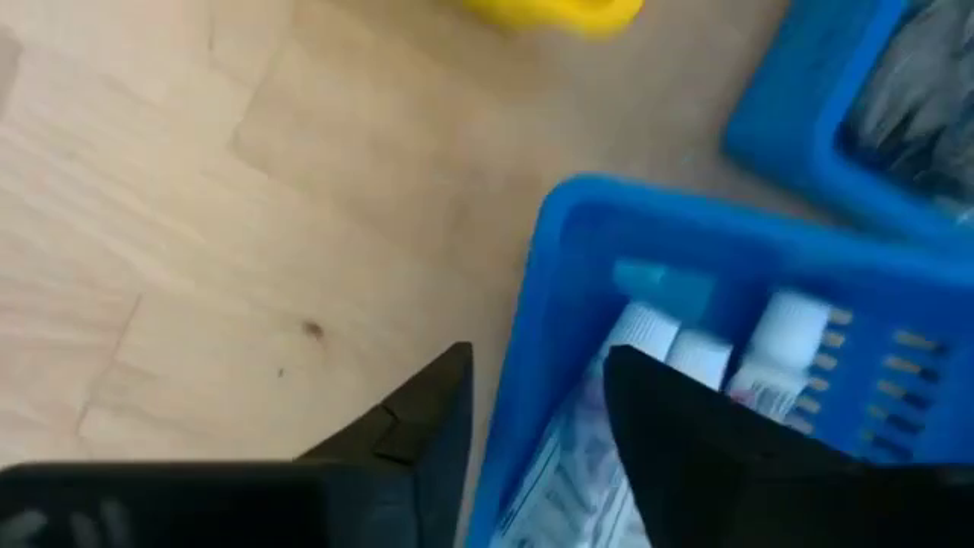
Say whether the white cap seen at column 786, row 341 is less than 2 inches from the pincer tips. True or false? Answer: False.
